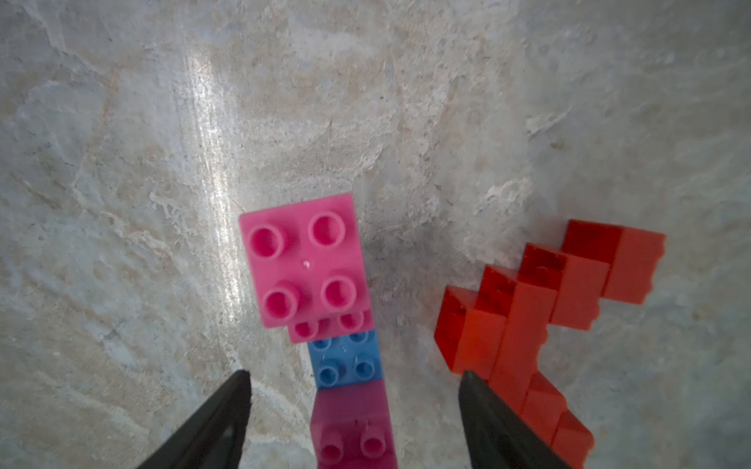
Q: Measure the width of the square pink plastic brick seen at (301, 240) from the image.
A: ~3.0 centimetres
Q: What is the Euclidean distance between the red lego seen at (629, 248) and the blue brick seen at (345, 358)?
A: ~13.7 centimetres
